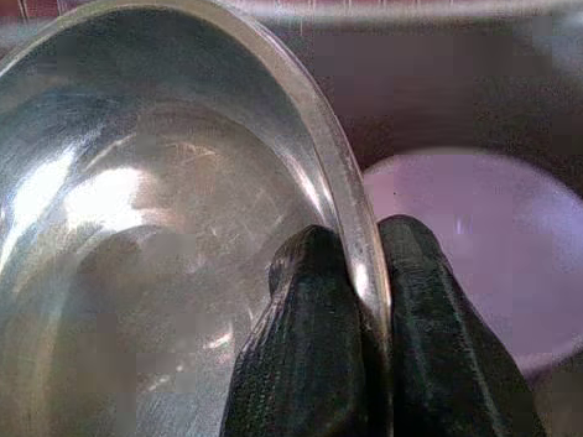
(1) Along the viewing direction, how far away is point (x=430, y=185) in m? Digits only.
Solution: 0.305
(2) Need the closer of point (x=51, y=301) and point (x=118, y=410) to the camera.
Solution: point (x=118, y=410)
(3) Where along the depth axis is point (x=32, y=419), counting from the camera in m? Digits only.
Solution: 0.153
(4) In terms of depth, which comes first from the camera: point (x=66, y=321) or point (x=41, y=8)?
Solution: point (x=66, y=321)
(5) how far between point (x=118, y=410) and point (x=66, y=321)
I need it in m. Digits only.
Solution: 0.038
